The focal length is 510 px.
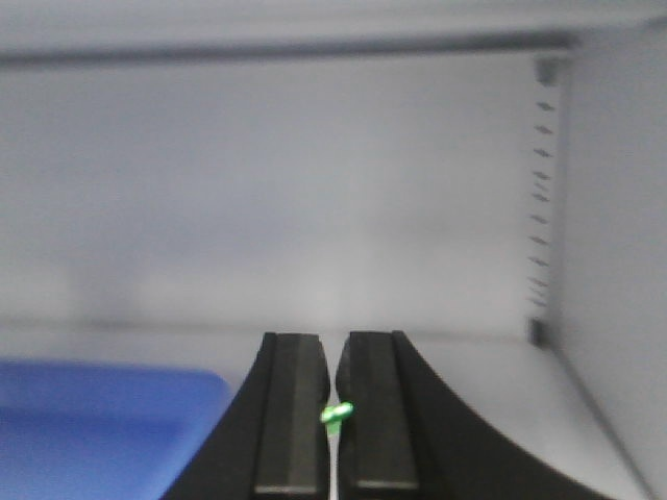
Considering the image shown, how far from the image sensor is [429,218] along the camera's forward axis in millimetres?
497

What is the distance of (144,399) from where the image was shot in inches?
15.85

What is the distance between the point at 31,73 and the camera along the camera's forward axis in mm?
503

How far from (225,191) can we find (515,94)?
11.25 inches

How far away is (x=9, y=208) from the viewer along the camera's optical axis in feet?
1.803

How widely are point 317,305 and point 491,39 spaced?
29.9 centimetres

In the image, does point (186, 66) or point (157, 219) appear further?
point (157, 219)

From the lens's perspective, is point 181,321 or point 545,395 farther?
point 181,321

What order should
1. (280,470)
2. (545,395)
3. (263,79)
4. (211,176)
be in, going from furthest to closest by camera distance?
(211,176) > (263,79) > (545,395) > (280,470)

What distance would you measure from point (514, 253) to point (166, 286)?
359mm

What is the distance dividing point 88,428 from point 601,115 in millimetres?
450

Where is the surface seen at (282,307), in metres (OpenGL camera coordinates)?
(-0.054, -0.079, -0.544)

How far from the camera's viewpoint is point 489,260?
50.0 centimetres

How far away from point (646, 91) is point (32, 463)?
468mm

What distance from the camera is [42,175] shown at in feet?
1.752

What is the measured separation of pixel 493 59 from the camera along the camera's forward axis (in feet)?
1.484

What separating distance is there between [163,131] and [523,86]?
338 millimetres

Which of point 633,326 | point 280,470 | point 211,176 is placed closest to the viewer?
point 280,470

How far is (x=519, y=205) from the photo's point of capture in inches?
18.98

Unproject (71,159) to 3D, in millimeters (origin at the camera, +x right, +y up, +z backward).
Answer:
(-265, 74, -525)

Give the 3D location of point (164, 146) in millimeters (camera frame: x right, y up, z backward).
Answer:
(-167, 86, -510)

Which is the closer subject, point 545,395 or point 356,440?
point 356,440

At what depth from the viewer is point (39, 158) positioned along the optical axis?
0.529 m
